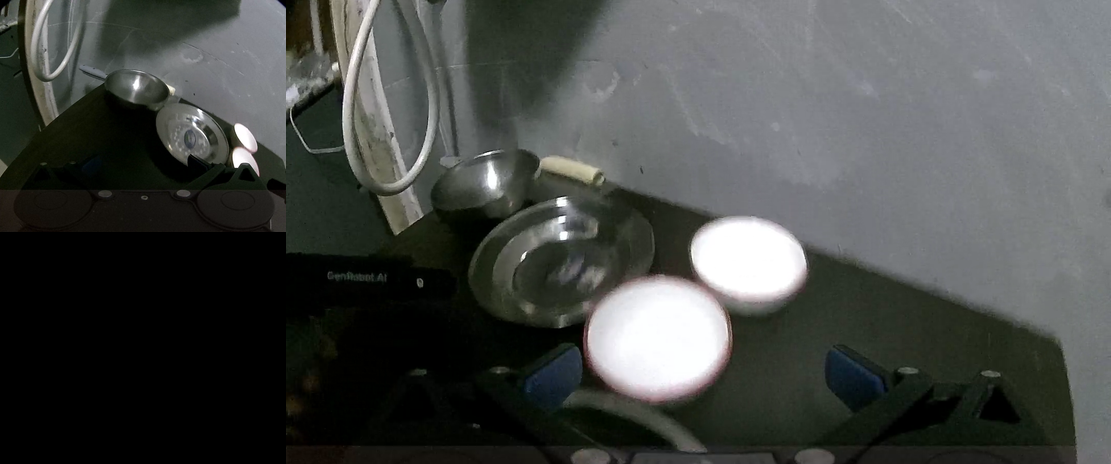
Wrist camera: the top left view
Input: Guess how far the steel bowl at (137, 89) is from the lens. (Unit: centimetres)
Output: Approximately 30.3 cm.
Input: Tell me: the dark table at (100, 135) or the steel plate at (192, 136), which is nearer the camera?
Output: Looks like the dark table.
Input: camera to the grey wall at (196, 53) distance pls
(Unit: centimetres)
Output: Around 28.8 cm.
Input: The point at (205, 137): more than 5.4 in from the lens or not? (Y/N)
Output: Y
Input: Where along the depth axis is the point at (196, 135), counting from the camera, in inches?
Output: Depth: 10.5 in.
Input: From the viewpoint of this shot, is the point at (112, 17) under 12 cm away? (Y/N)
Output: N
